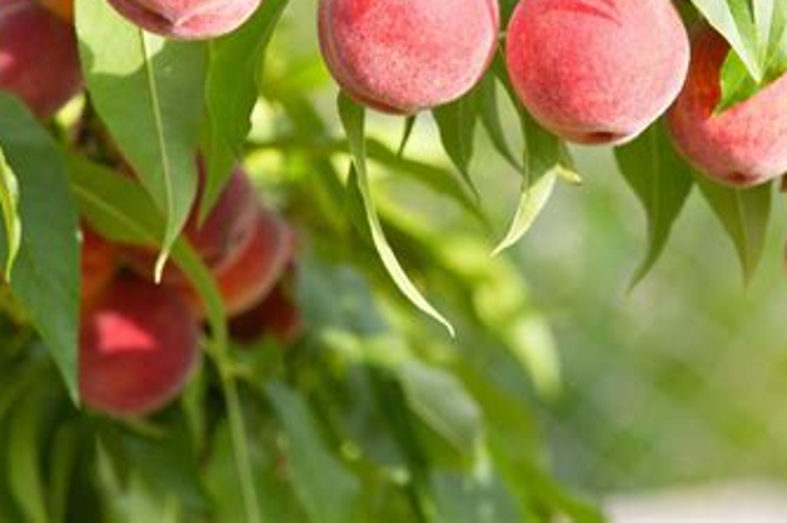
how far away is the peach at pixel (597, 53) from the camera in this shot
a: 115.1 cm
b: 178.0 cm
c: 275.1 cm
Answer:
a
